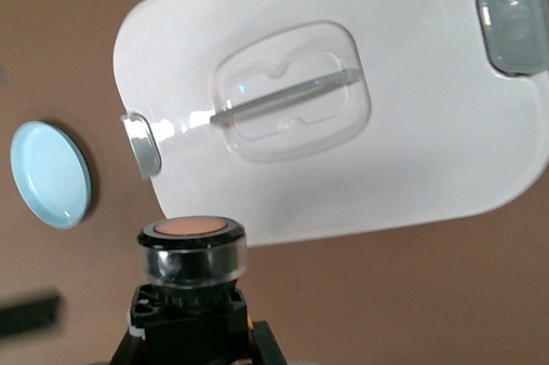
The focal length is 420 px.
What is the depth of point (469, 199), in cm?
28.7
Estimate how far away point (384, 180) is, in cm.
31.0
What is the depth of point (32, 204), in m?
0.750
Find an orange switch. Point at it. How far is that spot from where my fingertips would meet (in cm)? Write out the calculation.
Where the fingertips would meet: pixel (200, 340), depth: about 16.4 cm
Orange switch: pixel (191, 252), depth: about 12.5 cm
Forward = object depth - fingertip depth = 12.5 - 16.4 = -3.9 cm
Right of the fingertips: about 0.0 cm
Down from the fingertips: about -4.1 cm
Distance = sqrt(forward^2 + right^2 + down^2) = sqrt((-3.9)^2 + 0.0^2 + (-4.1)^2) = 5.7 cm
